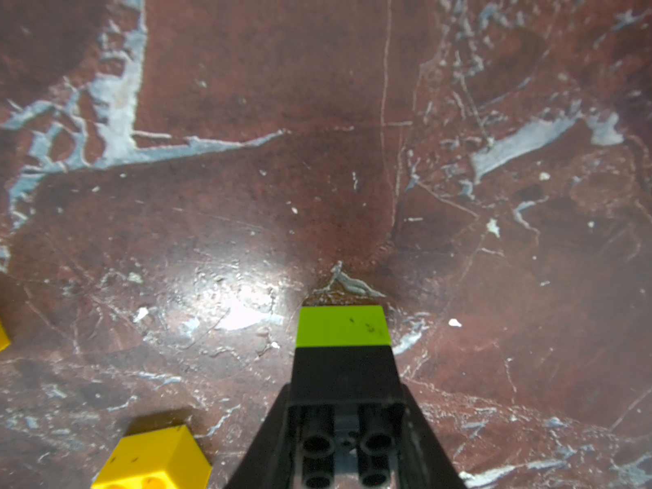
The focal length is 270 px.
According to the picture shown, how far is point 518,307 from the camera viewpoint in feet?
0.356

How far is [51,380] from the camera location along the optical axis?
124mm

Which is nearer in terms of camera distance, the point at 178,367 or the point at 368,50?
the point at 368,50

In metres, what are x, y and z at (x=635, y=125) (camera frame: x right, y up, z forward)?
(0.101, 0.036, 0.082)

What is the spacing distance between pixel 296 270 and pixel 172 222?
45mm

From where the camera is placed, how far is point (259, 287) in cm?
10.6

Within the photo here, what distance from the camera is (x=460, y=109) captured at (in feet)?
0.267

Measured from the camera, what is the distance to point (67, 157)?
3.52 inches

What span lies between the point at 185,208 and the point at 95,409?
10.4 centimetres

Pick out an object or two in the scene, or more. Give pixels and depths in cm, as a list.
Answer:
- lime-green brick (342,327): 9.7 cm
- black brick (342,363): 8.4 cm
- desk (507,211): 9.3 cm

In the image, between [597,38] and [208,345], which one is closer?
[597,38]

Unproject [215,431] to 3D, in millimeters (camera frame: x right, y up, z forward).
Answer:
(-52, -83, 136)

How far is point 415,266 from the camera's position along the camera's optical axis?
0.334 feet

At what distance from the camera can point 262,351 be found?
118 millimetres

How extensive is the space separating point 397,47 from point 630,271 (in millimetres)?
122

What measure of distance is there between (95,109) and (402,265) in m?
0.107

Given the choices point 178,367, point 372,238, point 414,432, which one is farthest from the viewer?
point 178,367

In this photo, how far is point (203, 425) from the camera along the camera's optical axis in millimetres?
135
